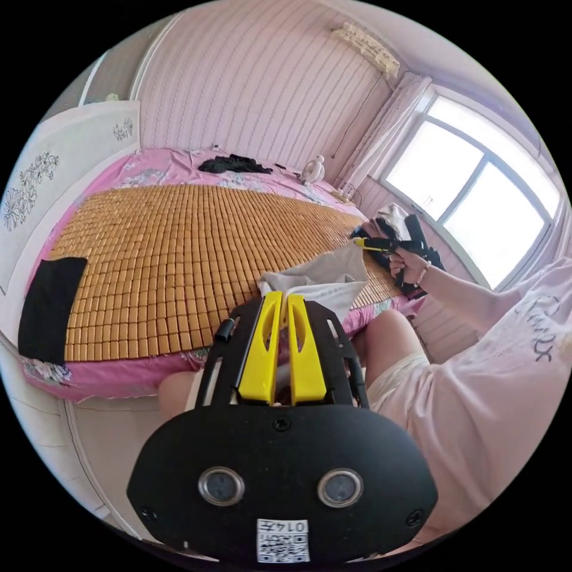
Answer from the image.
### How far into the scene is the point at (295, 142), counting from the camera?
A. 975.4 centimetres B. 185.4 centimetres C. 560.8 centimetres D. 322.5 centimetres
B

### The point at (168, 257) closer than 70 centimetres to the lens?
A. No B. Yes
B

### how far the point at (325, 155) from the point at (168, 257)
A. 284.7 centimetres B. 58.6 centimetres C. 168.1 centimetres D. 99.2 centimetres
A

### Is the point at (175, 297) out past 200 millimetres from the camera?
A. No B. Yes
B

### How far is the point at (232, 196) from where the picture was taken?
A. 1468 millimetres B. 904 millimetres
B

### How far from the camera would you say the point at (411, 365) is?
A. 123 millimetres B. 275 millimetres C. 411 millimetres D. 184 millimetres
C

